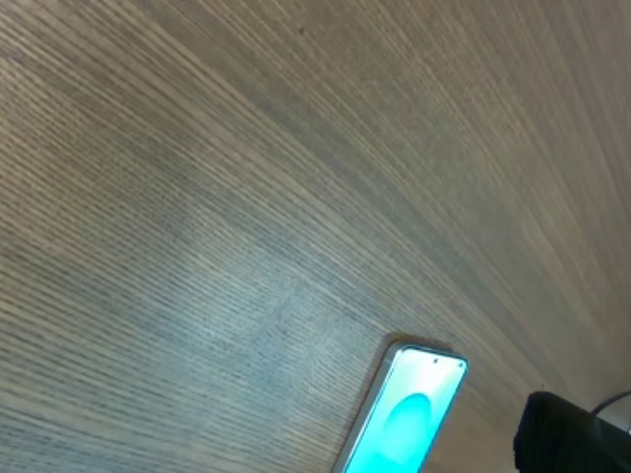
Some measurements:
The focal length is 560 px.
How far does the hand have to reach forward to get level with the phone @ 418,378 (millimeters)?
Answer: Around 170 millimeters
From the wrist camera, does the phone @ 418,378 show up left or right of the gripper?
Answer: Right
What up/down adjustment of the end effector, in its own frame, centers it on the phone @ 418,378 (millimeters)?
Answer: 141 millimeters down
